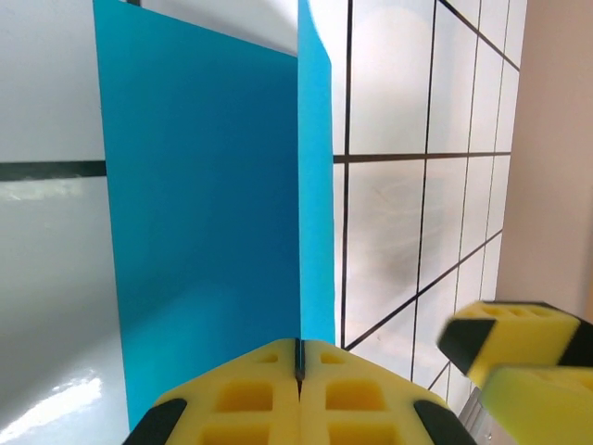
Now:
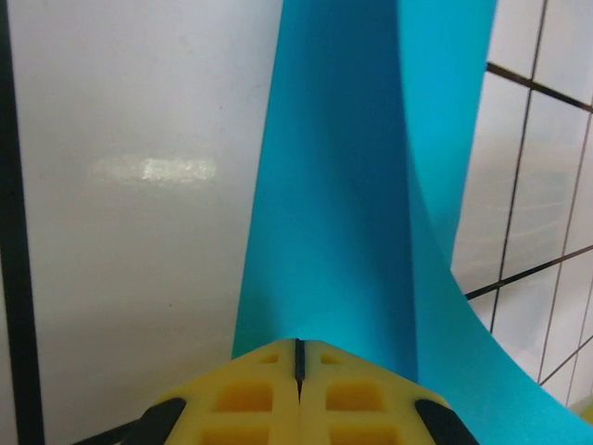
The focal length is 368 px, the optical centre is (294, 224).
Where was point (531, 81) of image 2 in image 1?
[345, 155]
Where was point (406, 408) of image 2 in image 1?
on the gripper
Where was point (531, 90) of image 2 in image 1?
[347, 164]
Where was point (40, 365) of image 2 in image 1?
out of view
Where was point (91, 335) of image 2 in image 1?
out of view
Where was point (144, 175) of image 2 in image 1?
out of view
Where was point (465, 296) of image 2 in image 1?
hidden
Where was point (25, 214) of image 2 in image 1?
out of view
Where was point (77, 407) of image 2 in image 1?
out of view
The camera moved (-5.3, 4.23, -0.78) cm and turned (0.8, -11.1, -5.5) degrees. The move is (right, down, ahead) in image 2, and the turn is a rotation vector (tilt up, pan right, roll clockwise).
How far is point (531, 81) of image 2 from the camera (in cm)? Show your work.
Same point in image 1: (345, 155)
Lens distortion: small
Without the rotation = (345, 155) rotated by (-0.8, 11.1, 5.5) degrees = (427, 166)
Parallax in x = 427 - 531 = -104 px
Pixels from centre = 427 - 294 = 133 px
Depth = (focal length × move right - pixels from centre × move ahead) / parallax = (368 × (-5.3) - 133 × (-0.78)) / (-104) = (-1950.4 - (-103.74)) / (-104) = -1846.66 / (-104) = 17.8 cm
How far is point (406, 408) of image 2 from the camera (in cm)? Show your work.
Same point in image 1: it moves with the camera, so can't triangulate
Estimated depth ≈ 6.1 cm
